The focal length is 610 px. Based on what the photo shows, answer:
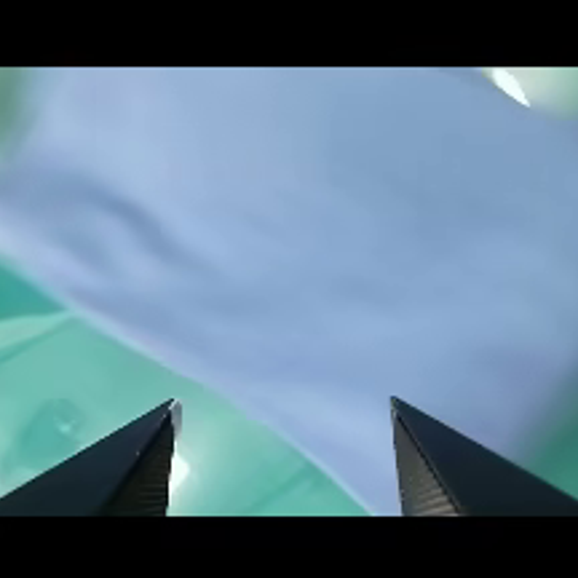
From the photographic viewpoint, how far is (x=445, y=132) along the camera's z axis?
0.276 metres

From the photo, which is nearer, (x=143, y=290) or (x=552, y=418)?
(x=552, y=418)

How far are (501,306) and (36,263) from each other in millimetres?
291

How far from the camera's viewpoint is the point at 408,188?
0.285 metres

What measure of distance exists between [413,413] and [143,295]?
23.8cm

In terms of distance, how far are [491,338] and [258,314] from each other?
118 millimetres

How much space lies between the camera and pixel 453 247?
27.6 centimetres

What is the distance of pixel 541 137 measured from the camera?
0.257m

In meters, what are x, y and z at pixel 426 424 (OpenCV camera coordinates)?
(0.034, 0.033, 0.151)

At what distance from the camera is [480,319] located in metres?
0.273

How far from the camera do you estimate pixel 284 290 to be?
0.318 meters

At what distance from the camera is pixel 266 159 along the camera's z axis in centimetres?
31.8

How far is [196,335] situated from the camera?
13.67 inches

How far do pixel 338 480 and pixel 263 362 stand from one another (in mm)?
72

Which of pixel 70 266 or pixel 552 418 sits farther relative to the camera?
pixel 70 266

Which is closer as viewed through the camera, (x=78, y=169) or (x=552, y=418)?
(x=552, y=418)

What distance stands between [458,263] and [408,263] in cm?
2.3

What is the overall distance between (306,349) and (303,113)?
0.117 m

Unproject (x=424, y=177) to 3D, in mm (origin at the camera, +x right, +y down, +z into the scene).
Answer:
(60, -49, 281)

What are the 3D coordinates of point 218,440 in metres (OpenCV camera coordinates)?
(-0.041, 0.088, 0.349)

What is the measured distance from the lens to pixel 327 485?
12.47 inches
